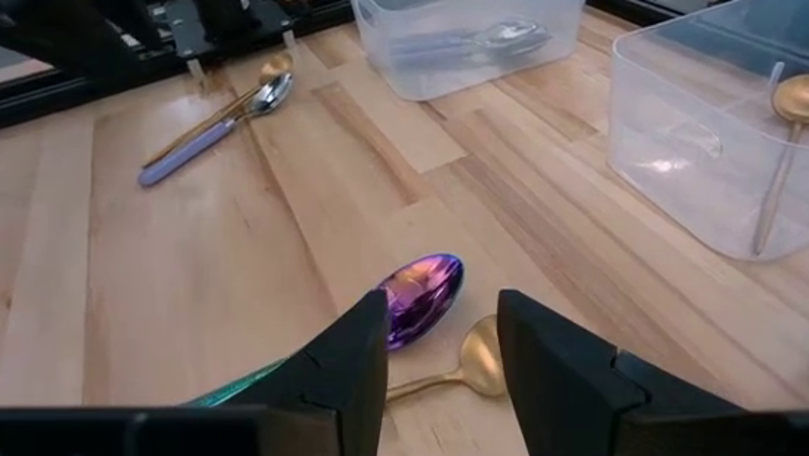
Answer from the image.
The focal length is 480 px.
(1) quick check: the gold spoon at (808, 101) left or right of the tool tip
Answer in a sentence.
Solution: To grasp the gold spoon at (808, 101), the jaws have to slide right.
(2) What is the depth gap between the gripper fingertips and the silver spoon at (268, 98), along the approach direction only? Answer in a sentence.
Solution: Only counting the approach direction, the silver spoon at (268, 98) is forward of the fingertip plane by 352 millimetres.
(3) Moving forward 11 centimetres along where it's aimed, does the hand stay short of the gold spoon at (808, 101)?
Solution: Yes.
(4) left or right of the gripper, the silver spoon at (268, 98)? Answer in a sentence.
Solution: The silver spoon at (268, 98) is positioned to the gripper's left.
